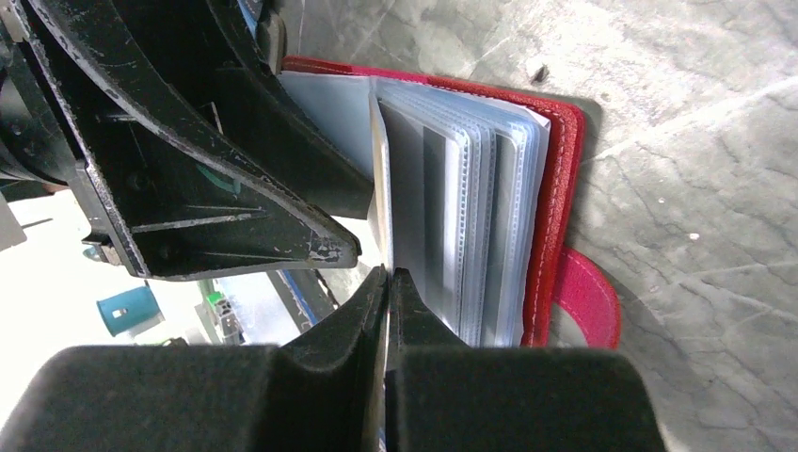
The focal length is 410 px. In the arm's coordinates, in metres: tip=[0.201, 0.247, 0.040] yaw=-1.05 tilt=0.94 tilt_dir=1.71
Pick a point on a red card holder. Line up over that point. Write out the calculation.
Red card holder: at (566, 282)
Going straight down, the gripper lands at: (449, 246)
Gap right in the picture: about 0.052 m
Gap up in the picture: about 0.016 m (measured parallel to the ground, though from here the point appears below the landing spot)
Picture right, in the arm's axes = (cos(yaw), sin(yaw)) = (cos(-1.05), sin(-1.05)) = (0.498, -0.867)
Picture up, in the arm's axes = (-sin(yaw), cos(yaw)) = (0.867, 0.498)
Move = gap right * picture right + gap up * picture up = 0.052 * (0.498, -0.867) + 0.016 * (0.867, 0.498) = (0.040, -0.037) m
Target = tip + move = (0.201, 0.247) + (0.040, -0.037) = (0.241, 0.210) m
Length of the move = sqrt(0.040^2 + (-0.037)^2) = 0.054 m
Already lined up (within 0.02 m)? 0.054 >= 0.02, so no
